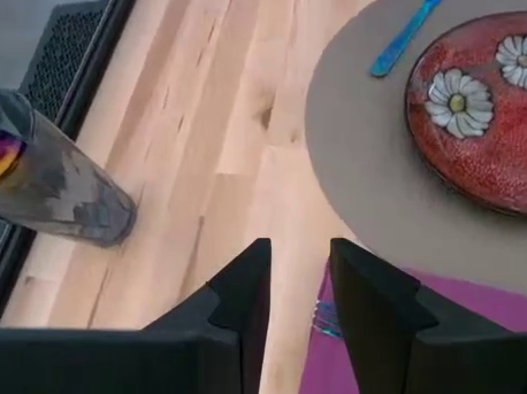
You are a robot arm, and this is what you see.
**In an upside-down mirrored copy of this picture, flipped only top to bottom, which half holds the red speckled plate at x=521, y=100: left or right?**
Right

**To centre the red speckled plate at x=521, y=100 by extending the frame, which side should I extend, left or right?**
Right

